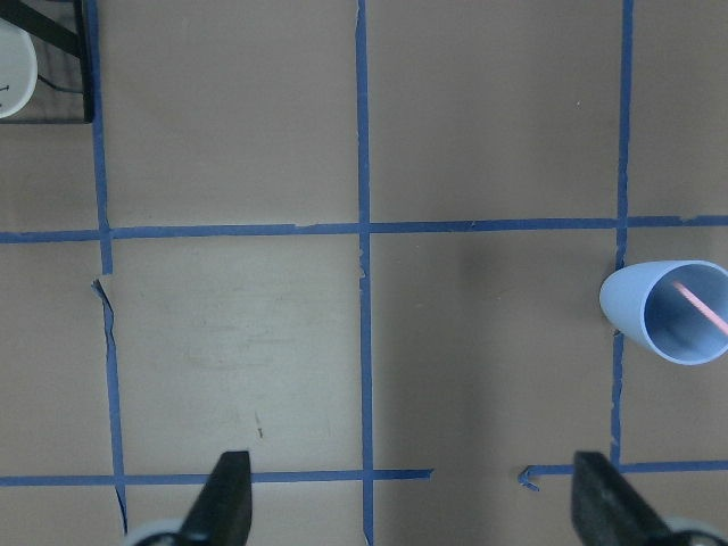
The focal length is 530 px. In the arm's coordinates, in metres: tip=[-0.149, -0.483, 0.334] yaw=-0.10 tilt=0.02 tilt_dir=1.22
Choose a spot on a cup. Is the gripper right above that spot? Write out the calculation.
Cup: at (640, 300)
Going straight down, the gripper lands at: (378, 306)
Gap right in the image ≈ 0.205 m
Gap up in the image ≈ 0.014 m
Image right, in the arm's axes = (cos(yaw), sin(yaw)) = (cos(-0.10), sin(-0.10)) = (0.995, -0.100)
Image up, in the arm's axes = (-sin(yaw), cos(yaw)) = (0.100, 0.995)
Move = gap right × image right + gap up × image up = 0.205 × (0.995, -0.100) + 0.014 × (0.100, 0.995) = (0.205, -0.007) m
New position = tip + move = (-0.149, -0.483) + (0.205, -0.007) = (0.056, -0.490) m
Length of the move = √(0.205² + (-0.007)²) = 0.205 m
Lined up (within 0.02 m)? 0.205 ≥ 0.02, so no
